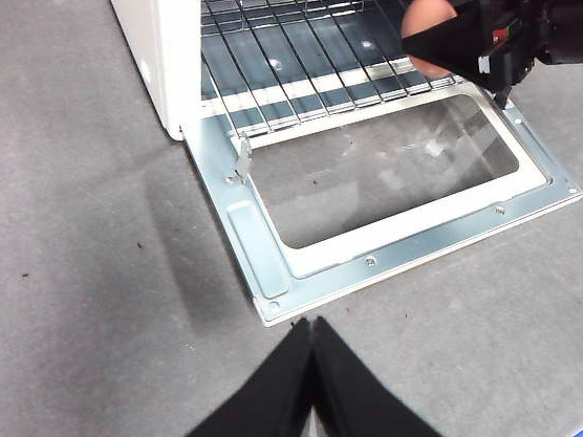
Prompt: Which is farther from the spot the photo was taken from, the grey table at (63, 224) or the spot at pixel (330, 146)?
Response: The spot at pixel (330, 146)

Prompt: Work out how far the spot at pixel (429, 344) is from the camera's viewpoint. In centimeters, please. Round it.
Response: About 35 centimeters

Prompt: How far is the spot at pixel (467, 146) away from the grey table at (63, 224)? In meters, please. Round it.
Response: About 0.35 meters

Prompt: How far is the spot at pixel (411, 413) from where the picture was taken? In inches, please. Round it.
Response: About 3 inches

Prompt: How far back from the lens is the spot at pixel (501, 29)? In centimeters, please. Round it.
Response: About 31 centimeters

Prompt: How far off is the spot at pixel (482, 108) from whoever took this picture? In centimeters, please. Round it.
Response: About 48 centimeters

